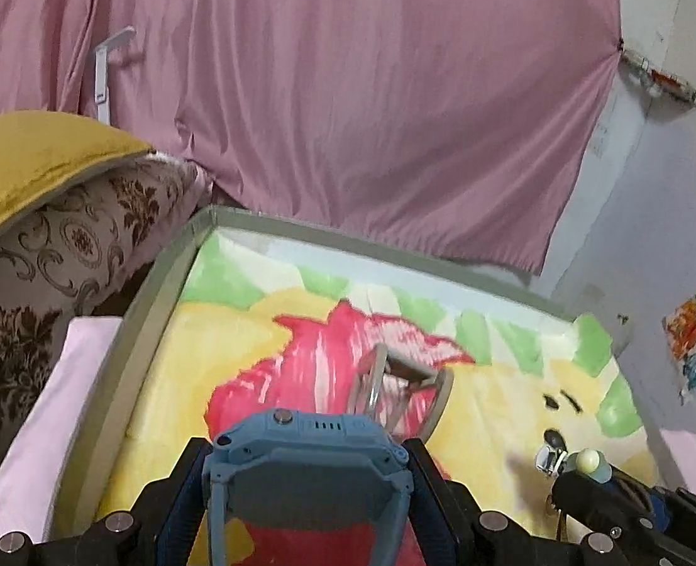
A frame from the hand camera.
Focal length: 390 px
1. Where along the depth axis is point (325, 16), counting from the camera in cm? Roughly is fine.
88 cm
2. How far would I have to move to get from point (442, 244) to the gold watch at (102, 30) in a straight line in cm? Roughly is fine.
not visible
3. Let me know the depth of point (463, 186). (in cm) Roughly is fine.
118 cm
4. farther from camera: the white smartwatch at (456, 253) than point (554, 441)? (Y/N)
no white smartwatch in this image
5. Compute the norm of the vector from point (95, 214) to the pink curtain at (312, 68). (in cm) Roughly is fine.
75 cm
